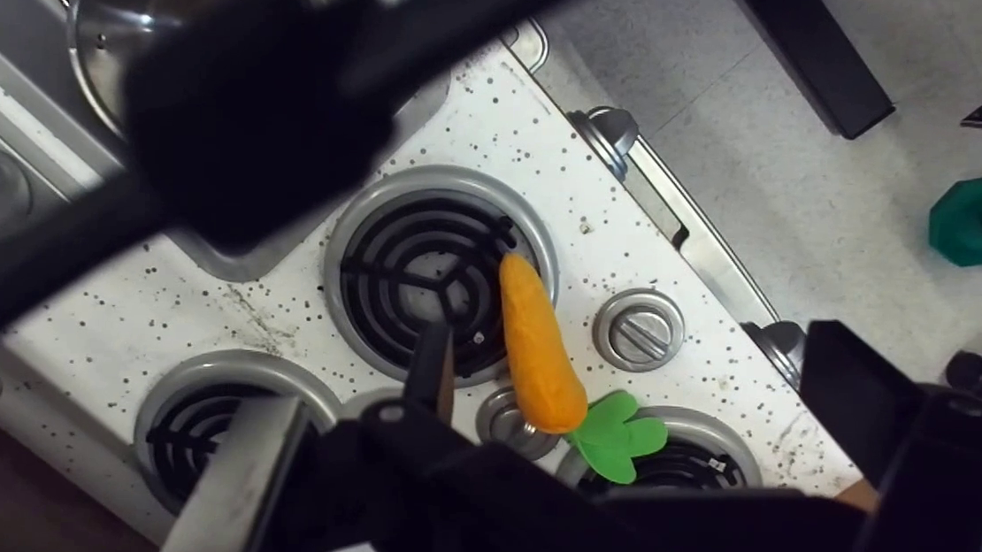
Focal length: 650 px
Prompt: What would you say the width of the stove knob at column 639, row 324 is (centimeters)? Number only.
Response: 5.3

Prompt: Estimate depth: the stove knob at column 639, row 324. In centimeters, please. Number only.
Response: 38.2

